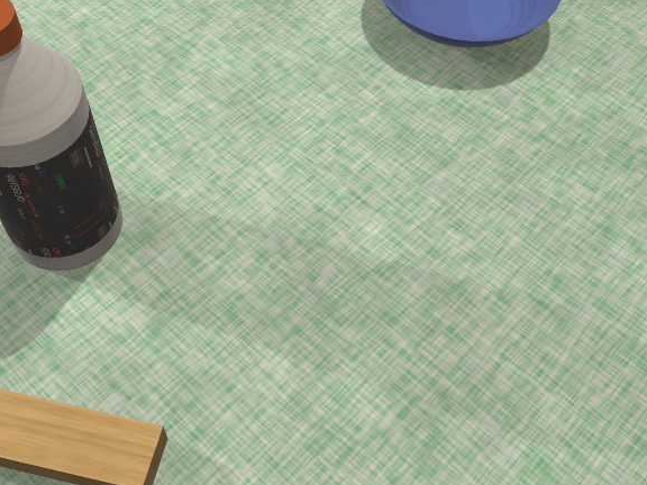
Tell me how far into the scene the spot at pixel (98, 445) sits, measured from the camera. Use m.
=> The estimated depth of the spot at pixel (98, 445) from the camera is 0.407m.
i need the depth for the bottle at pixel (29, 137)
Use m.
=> The bottle at pixel (29, 137) appears at a camera distance of 0.388m.
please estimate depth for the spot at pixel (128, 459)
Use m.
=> From the lens, the spot at pixel (128, 459) is about 0.403m away.
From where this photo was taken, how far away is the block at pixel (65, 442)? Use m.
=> From where the picture was taken, the block at pixel (65, 442) is about 0.407m away.
